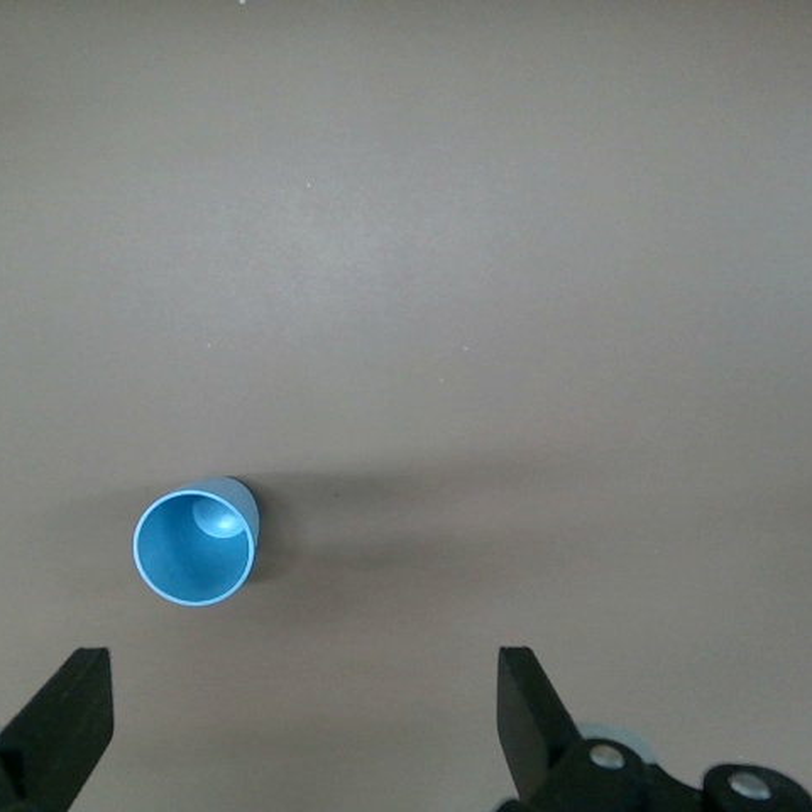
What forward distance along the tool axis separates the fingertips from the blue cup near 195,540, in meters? 0.341
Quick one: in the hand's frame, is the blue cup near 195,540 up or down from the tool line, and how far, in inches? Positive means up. -2.6
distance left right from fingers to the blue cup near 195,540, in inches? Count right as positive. -4.3
